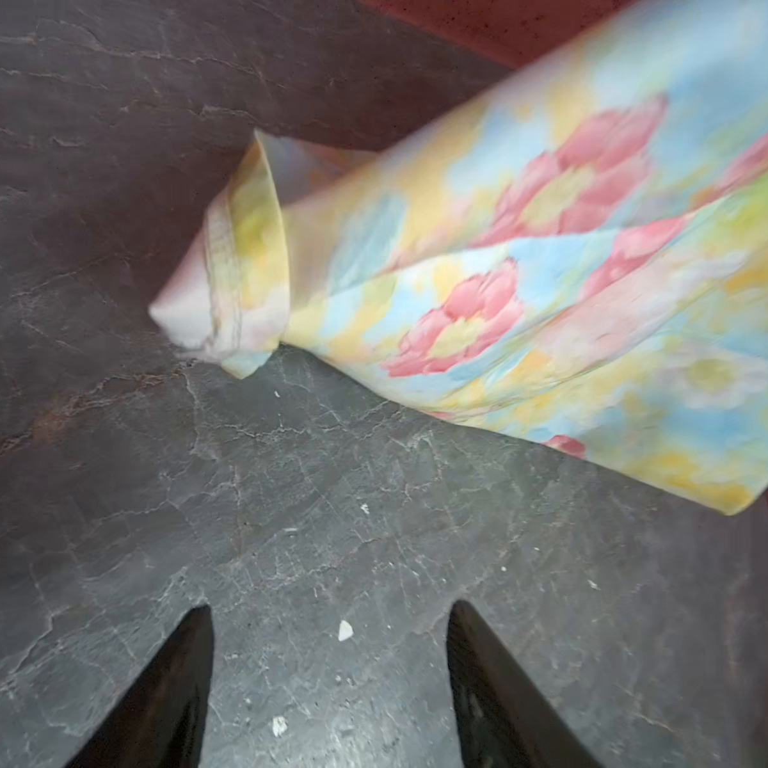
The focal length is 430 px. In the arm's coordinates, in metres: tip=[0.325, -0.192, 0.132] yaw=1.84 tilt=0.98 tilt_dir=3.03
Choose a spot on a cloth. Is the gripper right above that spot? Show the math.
Cloth: pixel (631, 267)
Going straight down, the gripper lands at: (198, 602)
Offset right in the image ≈ 0.125 m
Offset up in the image ≈ 0.117 m
Image right, in the arm's axes = (cos(yaw), sin(yaw)) = (cos(1.84), sin(1.84)) = (-0.266, 0.964)
Image up, in the arm's axes = (-sin(yaw), cos(yaw)) = (-0.964, -0.266)
Move = offset right × image right + offset up × image up = 0.125 × (-0.266, 0.964) + 0.117 × (-0.964, -0.266) = (-0.146, 0.089) m
Goal = tip + move = (0.325, -0.192) + (-0.146, 0.089) = (0.179, -0.103) m
Length of the move = √((-0.146)² + 0.089²) = 0.171 m
Lined up (within 0.02 m)? 0.171 ≥ 0.02, so no
